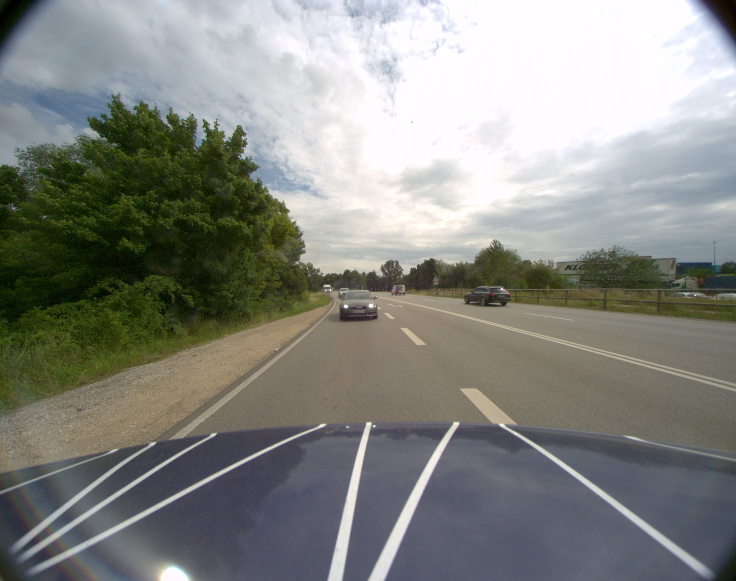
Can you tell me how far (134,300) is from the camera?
8.32m

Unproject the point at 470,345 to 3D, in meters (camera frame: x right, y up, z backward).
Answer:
(2.85, -1.45, -7.25)

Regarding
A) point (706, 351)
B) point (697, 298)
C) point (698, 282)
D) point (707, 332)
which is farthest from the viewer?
point (698, 282)

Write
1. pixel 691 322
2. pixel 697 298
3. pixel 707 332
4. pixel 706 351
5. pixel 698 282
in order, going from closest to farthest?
pixel 706 351
pixel 707 332
pixel 691 322
pixel 697 298
pixel 698 282

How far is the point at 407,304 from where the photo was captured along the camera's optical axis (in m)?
23.7

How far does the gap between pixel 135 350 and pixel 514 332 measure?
11.8 metres

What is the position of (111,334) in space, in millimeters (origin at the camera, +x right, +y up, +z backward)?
(-7488, -1202, -7496)

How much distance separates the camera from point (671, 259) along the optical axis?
35616 mm

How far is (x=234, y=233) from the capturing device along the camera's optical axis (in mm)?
10608

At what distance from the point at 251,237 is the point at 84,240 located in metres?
4.96

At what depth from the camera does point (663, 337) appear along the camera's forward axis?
7553 millimetres

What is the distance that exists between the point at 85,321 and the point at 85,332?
1047 mm

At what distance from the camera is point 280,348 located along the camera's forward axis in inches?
305

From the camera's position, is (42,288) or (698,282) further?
(698,282)

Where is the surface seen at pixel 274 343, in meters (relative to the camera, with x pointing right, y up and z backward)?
(-3.15, -1.68, -8.56)

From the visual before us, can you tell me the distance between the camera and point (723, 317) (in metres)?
10.5

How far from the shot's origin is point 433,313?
50.6ft

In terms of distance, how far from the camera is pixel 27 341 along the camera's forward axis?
6.28 metres

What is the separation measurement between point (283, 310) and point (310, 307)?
3572 millimetres

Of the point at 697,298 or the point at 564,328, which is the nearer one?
the point at 564,328

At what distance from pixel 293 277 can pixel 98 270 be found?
13.4m

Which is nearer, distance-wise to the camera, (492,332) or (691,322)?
(492,332)

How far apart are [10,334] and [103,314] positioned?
8.22 ft
